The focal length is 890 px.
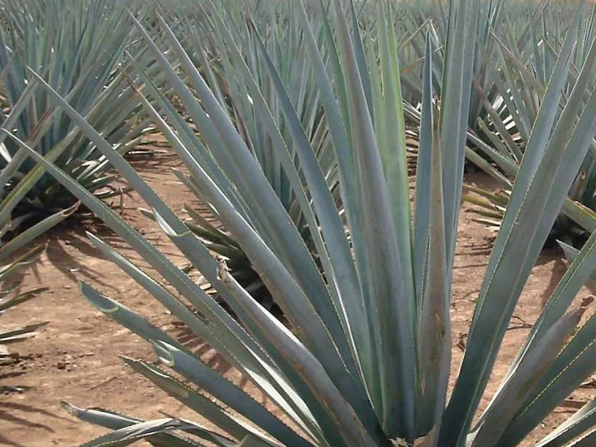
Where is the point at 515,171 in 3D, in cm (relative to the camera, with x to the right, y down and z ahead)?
(80, -19, 325)

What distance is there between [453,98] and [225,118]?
1.52 ft

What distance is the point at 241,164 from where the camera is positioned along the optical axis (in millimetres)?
1716

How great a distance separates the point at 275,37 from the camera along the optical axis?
4433mm

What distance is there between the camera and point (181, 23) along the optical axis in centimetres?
808

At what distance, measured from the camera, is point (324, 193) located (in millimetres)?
1879

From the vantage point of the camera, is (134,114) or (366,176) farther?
(134,114)

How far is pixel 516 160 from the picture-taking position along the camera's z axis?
4314mm

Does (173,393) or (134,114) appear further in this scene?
(134,114)

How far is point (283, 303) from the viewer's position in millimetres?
1637

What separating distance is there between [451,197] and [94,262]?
10.5 ft

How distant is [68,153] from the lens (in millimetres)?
5457

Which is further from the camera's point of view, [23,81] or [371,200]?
[23,81]

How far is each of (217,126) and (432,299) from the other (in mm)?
539

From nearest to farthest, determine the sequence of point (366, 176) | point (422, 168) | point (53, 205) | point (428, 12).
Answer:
point (366, 176) < point (422, 168) < point (53, 205) < point (428, 12)

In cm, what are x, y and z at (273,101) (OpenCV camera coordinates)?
(-11, -55, 405)

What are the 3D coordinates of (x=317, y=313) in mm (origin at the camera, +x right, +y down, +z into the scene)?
(40, 179, 1797)

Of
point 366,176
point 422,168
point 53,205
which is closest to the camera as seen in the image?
point 366,176

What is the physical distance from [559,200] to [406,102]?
17.7 feet

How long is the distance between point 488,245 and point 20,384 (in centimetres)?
266

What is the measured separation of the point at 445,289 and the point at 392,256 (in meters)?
0.12

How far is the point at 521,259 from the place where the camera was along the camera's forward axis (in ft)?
5.35

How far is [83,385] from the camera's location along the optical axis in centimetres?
331
